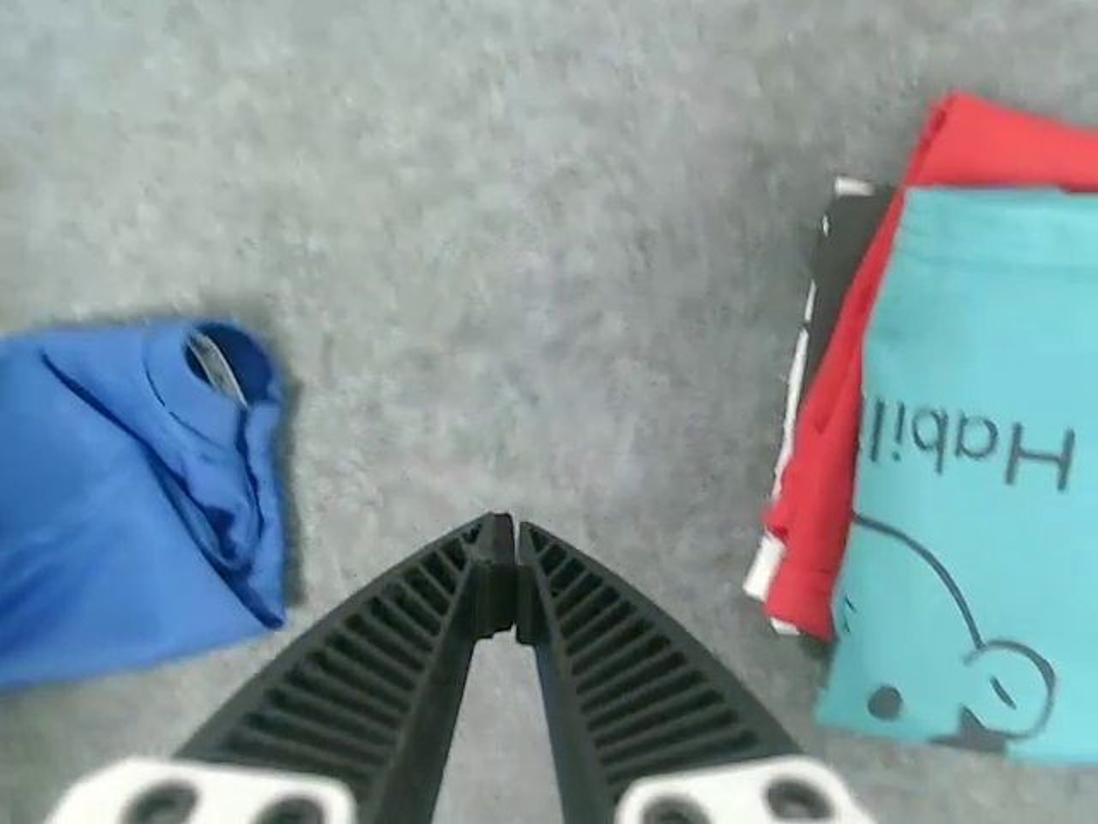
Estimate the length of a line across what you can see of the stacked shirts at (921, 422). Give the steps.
Actual span ≈ 18.6 cm
Opposite edges: (921, 134), (921, 740)
Span in the image = 740 − 134 = 606 px
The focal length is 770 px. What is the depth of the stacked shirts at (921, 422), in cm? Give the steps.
Distance = focal length × actual span ÷ span in the image = 770 × 18.6 ÷ 606 = 23.6 cm
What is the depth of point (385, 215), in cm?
30.5
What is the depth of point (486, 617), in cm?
12.1
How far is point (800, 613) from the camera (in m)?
0.24
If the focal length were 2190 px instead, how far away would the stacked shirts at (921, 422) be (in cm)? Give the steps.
Distance = focal length × actual span ÷ span in the image = 2190 × 18.6 ÷ 606 = 67.2 cm
